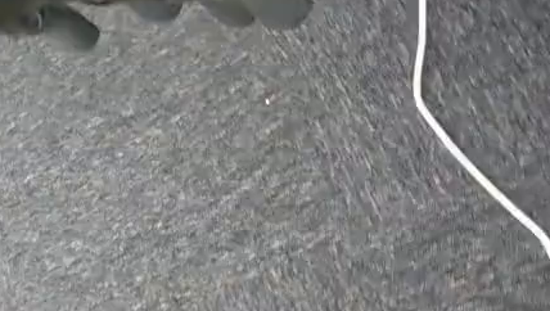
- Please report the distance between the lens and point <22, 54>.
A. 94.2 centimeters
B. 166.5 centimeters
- A
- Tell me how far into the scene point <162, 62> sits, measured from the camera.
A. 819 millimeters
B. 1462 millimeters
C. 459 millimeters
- A
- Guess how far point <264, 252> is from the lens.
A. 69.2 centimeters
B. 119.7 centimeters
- A
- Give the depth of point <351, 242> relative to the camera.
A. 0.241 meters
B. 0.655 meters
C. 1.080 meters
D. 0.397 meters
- B
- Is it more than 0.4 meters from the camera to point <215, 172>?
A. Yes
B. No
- A
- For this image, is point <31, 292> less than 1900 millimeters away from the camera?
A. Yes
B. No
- A
